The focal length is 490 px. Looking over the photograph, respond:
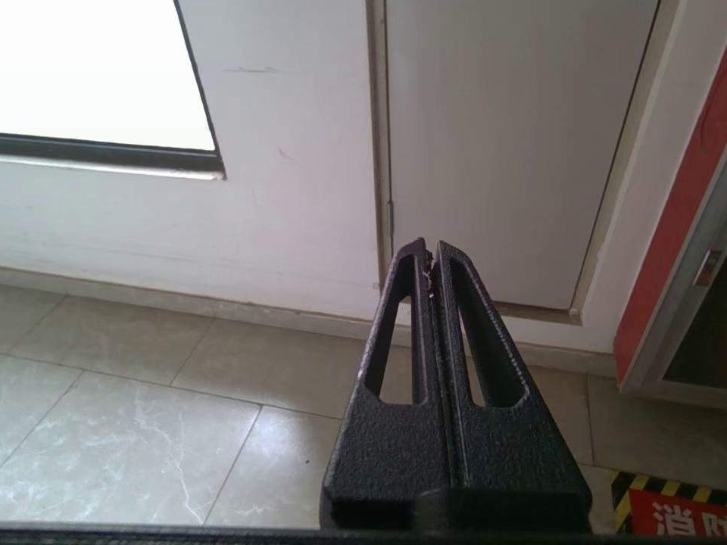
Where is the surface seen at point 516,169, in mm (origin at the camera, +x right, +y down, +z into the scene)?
(349, -234, 1118)

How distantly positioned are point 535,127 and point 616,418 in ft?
2.622

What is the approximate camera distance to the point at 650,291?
105.1 cm

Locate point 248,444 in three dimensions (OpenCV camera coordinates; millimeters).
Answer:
(-301, 454, 1317)

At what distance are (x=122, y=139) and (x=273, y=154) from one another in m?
0.502

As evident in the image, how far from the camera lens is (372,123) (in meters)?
1.112

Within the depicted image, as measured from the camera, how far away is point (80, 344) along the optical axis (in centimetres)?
162.2

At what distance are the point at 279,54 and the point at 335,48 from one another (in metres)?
0.126

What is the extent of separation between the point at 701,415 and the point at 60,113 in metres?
1.927

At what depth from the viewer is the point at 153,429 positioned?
4.500ft

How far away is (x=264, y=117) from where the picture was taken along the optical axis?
46.09 inches

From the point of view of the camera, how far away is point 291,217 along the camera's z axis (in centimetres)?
133.6

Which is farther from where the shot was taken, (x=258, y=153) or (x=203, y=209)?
(x=203, y=209)

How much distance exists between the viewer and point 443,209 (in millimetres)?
1236

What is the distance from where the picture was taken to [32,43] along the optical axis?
1.298 metres

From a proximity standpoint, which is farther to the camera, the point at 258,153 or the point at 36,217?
the point at 36,217

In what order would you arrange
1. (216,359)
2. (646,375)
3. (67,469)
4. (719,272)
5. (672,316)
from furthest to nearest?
(216,359), (67,469), (646,375), (672,316), (719,272)

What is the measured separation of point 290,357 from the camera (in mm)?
1521

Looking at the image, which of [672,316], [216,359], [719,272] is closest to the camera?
[719,272]

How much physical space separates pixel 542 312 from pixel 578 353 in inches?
6.32

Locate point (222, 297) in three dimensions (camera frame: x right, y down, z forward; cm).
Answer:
(-45.3, 8.1, 162.5)

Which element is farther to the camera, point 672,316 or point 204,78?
point 204,78

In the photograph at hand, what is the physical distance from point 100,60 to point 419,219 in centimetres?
89.2
